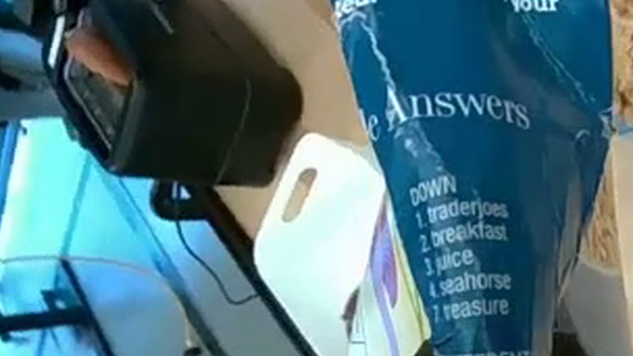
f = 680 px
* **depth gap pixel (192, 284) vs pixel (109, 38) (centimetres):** 190
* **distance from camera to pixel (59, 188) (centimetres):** 356
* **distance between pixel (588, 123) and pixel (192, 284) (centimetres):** 254
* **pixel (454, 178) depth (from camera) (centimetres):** 8
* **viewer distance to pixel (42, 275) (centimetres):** 365
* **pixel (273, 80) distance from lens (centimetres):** 68
